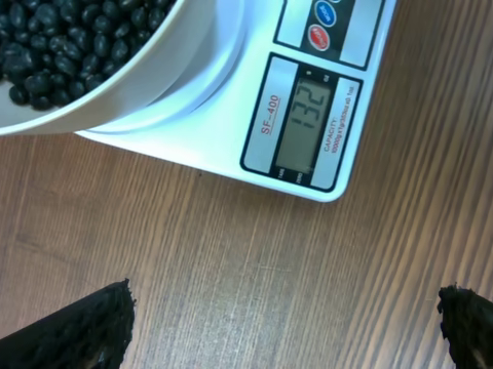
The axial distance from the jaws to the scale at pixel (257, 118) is 11.3 centimetres.
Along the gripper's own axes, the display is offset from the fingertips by 0.7 centimetres to the right, 2.6 centimetres up and 11.6 centimetres forward.
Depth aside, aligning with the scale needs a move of 2.1 centimetres to the left and 2.4 centimetres up.
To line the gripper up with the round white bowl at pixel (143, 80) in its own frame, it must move 5.4 centimetres up.
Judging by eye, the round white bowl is 11.5 centimetres from the camera.
